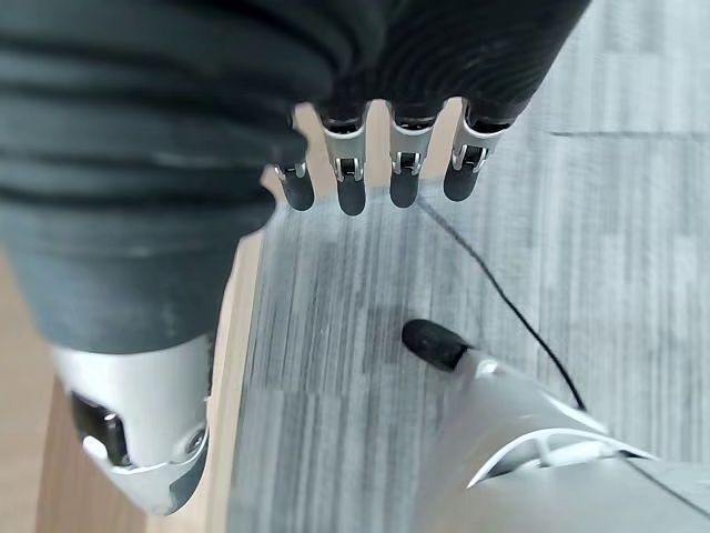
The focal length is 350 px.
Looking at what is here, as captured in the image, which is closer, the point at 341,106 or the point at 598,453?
the point at 341,106

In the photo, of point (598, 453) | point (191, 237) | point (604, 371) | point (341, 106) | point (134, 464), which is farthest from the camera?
point (604, 371)

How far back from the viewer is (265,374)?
66.6 cm

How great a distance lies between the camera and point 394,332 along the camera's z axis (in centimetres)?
62.6

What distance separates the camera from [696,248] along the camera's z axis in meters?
0.55

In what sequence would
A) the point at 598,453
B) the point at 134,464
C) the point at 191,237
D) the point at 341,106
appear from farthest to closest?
the point at 598,453 > the point at 341,106 > the point at 134,464 > the point at 191,237

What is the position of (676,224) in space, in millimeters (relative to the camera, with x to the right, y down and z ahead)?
(544, -95, 555)

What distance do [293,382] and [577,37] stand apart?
80.5 centimetres

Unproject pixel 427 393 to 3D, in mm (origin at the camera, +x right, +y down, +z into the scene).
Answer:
(157, 188, 602)

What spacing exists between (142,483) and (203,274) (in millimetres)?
55

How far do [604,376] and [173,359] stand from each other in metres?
0.68

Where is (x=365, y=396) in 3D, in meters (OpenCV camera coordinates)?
(0.052, 0.201, 0.623)

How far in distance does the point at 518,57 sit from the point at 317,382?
24.44 inches

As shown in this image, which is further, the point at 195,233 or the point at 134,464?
the point at 134,464

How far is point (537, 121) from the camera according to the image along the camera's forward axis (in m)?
0.62

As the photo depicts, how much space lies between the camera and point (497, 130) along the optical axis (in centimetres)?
12.4

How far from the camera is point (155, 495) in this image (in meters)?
0.09

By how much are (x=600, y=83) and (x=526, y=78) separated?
0.73 metres

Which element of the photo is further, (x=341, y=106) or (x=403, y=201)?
(x=403, y=201)

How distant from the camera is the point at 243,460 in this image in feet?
2.15

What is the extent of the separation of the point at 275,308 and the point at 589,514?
1.930 feet

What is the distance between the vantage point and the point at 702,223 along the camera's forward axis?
547 millimetres

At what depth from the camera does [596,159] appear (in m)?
0.59
